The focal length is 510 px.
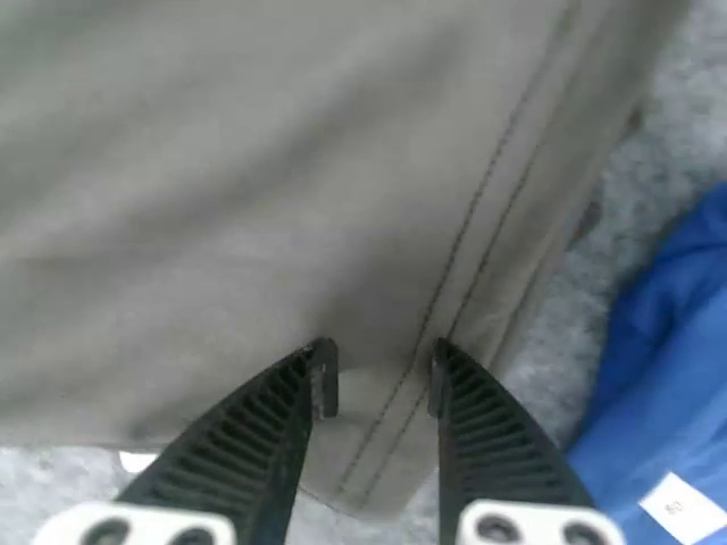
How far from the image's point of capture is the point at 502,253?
0.469 ft

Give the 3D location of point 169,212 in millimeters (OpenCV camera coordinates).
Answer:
(-48, -14, 130)

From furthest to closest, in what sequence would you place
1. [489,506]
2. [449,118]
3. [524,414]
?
[449,118] > [524,414] > [489,506]

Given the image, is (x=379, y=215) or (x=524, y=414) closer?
(x=524, y=414)

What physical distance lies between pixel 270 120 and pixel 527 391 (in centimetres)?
10.8

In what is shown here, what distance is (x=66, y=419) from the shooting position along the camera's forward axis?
0.142 m

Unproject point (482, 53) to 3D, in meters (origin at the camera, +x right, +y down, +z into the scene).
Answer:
(0.029, -0.050, 0.120)

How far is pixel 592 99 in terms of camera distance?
13.0 centimetres

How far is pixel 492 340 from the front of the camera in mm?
150

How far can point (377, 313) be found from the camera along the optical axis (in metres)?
0.138

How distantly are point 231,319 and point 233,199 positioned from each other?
1.25 inches

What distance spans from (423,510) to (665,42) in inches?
6.03

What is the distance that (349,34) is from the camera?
0.121m

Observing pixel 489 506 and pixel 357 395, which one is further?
pixel 357 395

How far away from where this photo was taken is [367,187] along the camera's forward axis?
129 mm

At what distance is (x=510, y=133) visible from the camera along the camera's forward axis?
0.133m

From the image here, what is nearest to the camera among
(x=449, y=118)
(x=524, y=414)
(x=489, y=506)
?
(x=489, y=506)

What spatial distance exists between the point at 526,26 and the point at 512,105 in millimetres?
18

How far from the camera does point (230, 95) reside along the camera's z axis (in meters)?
0.124

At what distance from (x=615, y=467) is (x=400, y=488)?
0.067 meters

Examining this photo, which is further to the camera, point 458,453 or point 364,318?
point 364,318

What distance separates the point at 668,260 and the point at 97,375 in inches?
6.03

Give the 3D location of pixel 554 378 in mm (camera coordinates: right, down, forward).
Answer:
(59, 34, 157)
